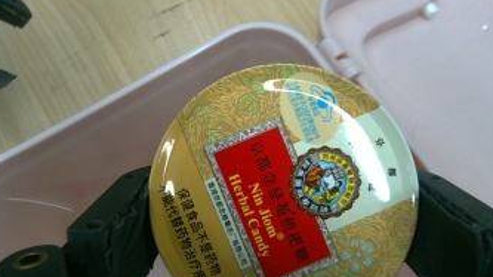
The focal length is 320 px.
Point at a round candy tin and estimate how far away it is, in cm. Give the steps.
Location: (284, 184)
Edge pixels: (151, 198), (416, 198)
Apparent size = 416 - 151 = 265 px
Actual size ≈ 6.4 cm
Distance = focal length × actual size / apparent size = 320 × 6.4 / 265 = 7.7 cm
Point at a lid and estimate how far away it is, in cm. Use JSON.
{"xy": [450, 49], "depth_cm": 17.2}
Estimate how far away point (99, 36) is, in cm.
27.9
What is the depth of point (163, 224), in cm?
7.8
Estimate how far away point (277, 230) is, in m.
0.08
